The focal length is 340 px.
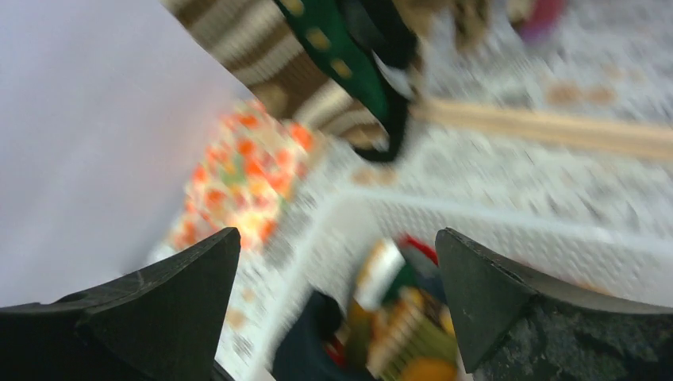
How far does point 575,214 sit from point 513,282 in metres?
0.352

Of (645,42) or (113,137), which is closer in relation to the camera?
(645,42)

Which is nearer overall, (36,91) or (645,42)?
(645,42)

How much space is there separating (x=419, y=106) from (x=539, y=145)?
0.177m

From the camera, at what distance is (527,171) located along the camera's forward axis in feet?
1.361

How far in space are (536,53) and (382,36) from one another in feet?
0.945

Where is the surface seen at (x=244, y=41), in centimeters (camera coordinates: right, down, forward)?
(-8.5, -13.5, 30.2)

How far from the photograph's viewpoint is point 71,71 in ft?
1.869

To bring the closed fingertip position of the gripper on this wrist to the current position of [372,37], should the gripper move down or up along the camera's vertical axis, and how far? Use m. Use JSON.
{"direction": "up", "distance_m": 0.175}

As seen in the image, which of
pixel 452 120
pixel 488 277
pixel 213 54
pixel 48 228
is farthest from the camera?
pixel 48 228

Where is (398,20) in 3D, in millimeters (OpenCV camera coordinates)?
(60, -179, 349)

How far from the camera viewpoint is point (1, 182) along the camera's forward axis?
21.26 inches

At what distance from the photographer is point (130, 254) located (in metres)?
0.713

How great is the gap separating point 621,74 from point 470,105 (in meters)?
0.178

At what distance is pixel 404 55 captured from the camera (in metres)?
0.375

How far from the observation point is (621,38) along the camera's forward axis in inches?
17.42

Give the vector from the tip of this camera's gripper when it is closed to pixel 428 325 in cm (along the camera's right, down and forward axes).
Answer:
(7.9, 9.6, 14.9)

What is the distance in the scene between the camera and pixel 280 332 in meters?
0.353

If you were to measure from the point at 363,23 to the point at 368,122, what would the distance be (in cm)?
11.0

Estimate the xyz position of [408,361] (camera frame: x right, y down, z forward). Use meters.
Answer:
(0.055, 0.135, 0.276)

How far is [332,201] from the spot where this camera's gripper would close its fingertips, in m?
0.248

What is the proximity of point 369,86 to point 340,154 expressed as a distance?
21.7 cm

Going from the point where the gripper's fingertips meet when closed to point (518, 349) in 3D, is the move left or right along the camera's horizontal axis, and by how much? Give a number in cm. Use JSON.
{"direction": "right", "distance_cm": 4.4}

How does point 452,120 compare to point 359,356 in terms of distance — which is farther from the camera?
point 452,120

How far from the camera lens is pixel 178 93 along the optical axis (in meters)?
0.705

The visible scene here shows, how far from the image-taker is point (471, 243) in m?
0.120

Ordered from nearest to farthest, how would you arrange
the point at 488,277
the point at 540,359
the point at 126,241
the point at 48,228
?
the point at 540,359, the point at 488,277, the point at 48,228, the point at 126,241
